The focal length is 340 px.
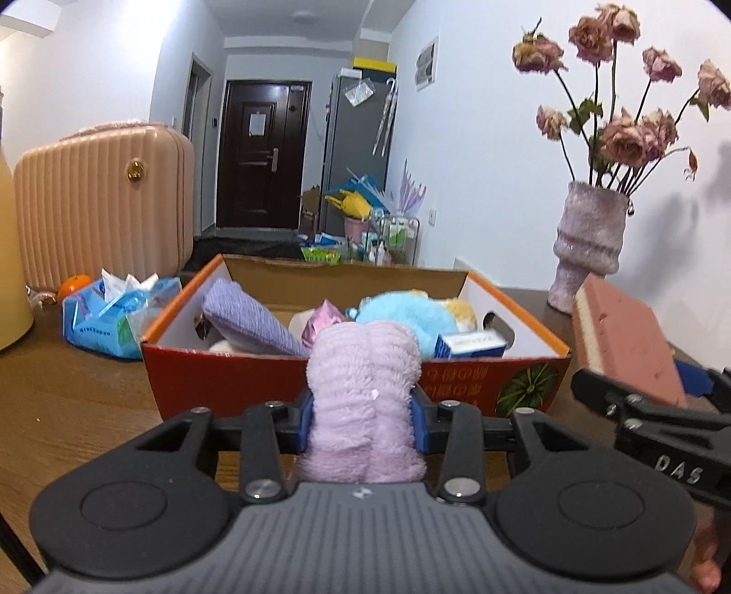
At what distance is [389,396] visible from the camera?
11.8cm

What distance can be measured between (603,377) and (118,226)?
0.503 metres

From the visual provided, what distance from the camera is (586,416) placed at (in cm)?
27.0

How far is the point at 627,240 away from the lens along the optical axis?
0.596 meters

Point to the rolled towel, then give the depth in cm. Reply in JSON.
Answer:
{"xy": [363, 402], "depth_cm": 11.4}

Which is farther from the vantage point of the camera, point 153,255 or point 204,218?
point 204,218

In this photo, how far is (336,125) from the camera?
257.7 cm

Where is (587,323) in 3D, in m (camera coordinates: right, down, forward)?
(0.138, 0.011, 0.179)

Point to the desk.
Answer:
(69, 411)

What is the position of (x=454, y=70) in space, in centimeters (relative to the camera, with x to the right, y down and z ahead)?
(47.5, -123.5, 143.9)

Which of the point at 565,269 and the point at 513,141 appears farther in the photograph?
the point at 513,141

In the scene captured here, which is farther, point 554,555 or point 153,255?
point 153,255

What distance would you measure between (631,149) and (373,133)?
268.2cm

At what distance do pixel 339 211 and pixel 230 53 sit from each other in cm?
293.6

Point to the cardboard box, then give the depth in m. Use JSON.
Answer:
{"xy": [219, 379], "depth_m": 0.198}

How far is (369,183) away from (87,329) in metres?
2.451

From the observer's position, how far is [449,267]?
63.07 inches

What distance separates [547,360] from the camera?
23.1 centimetres

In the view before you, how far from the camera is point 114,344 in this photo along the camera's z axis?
0.861 ft

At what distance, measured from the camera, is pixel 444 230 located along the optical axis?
1.667 m
